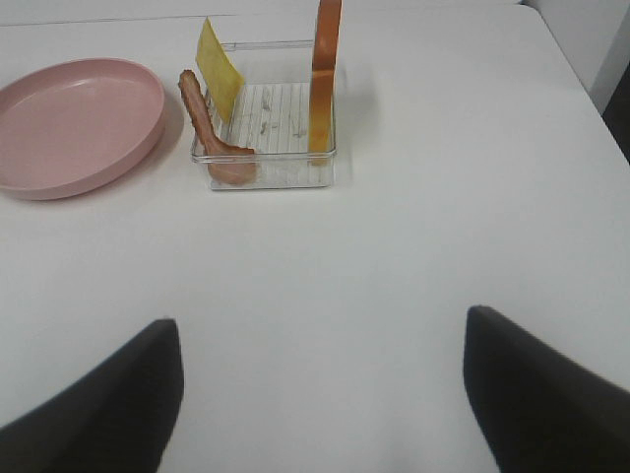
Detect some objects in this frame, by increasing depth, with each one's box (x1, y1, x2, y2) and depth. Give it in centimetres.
1. pink plate: [0, 58, 165, 200]; 54.0 cm
2. yellow sponge: [196, 18, 244, 123]; 54.3 cm

